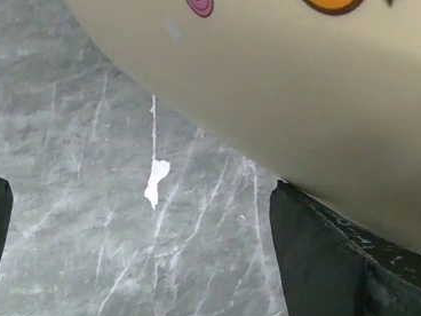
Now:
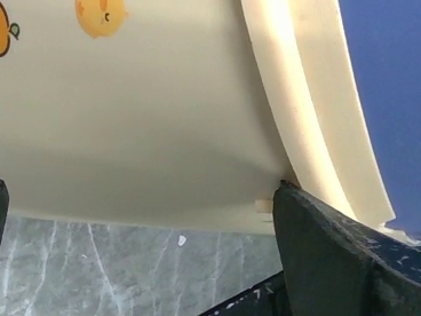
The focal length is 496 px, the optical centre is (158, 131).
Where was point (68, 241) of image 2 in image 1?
[230, 197]
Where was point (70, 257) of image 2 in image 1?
[228, 214]
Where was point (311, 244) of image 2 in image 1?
on the gripper
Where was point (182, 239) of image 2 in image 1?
hidden
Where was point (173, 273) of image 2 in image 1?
hidden
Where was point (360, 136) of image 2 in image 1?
out of view
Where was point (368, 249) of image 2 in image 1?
on the gripper
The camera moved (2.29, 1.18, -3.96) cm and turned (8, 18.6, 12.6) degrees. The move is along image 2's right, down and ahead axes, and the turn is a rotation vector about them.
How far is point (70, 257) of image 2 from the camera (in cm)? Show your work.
In image 1: (228, 214)
Lens distortion: small
Without the rotation = (228, 214) rotated by (-8, -18.6, -12.6) degrees = (91, 288)
Parallax in y = 288 - 257 = 31 px
Pixels from centre = 288 - 131 = 157 px
Depth = (focal length * move down - pixels from centre * move ahead) / parallax = (496 * 1.18 - 157 * (-3.96)) / 31 = (585.28 - (-621.72)) / 31 = 1207 / 31 = 38.9 cm
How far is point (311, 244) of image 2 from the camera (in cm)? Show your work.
In image 1: it moves with the camera, so can't triangulate
Depth by eye ~ 11.2 cm
